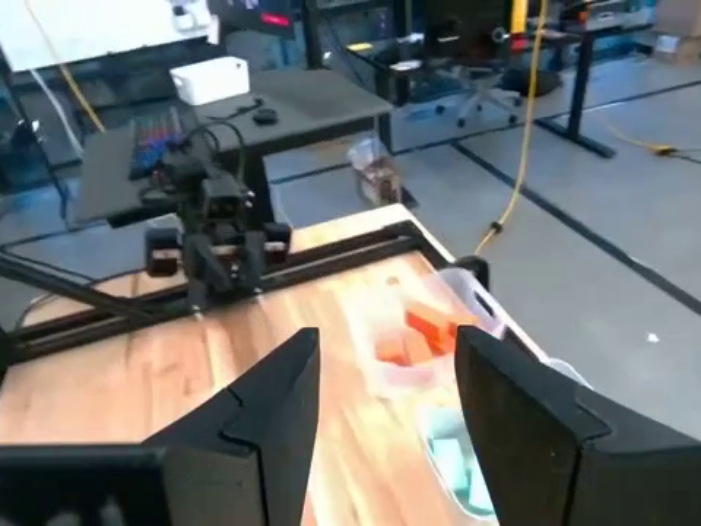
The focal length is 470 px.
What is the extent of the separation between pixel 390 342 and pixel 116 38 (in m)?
2.803

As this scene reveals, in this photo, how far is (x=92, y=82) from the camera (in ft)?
9.642

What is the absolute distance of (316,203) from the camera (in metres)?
2.935

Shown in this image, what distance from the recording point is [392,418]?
2.008ft

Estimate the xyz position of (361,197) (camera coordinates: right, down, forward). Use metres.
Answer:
(0.068, -0.404, 2.941)

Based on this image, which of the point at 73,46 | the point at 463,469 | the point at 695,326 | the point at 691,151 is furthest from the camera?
the point at 691,151

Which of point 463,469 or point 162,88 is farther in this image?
point 162,88

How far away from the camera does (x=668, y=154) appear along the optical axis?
3.209 m

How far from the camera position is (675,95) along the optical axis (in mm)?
4086

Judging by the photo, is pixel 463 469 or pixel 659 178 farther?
pixel 659 178

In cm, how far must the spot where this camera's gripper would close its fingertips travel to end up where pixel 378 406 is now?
54.8

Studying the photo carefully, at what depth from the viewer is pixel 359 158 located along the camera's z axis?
292.2cm

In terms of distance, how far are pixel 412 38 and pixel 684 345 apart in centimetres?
205.3

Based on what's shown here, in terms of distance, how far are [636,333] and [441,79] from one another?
307.7cm

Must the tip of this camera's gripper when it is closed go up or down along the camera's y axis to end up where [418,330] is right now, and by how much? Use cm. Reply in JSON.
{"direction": "down", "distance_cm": 8.2}

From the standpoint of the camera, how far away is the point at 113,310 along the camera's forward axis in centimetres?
76.5

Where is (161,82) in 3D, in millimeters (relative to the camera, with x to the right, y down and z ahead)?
(-1223, -1167, 3038)

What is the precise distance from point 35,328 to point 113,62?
2.665 meters

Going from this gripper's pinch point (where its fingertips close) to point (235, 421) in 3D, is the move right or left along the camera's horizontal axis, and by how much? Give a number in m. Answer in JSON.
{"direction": "left", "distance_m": 0.026}

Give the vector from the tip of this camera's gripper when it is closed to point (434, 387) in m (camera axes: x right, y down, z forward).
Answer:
(0.105, 0.152, 0.537)

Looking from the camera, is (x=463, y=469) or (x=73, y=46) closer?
(x=463, y=469)

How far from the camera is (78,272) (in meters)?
2.522

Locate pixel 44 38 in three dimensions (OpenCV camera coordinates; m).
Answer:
(-1.705, -1.249, 2.601)

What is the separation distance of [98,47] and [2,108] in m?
0.985

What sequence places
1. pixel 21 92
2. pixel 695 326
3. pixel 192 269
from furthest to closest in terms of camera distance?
pixel 21 92 > pixel 695 326 > pixel 192 269

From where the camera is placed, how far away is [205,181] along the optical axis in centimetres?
61.4

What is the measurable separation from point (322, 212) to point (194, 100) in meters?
1.536
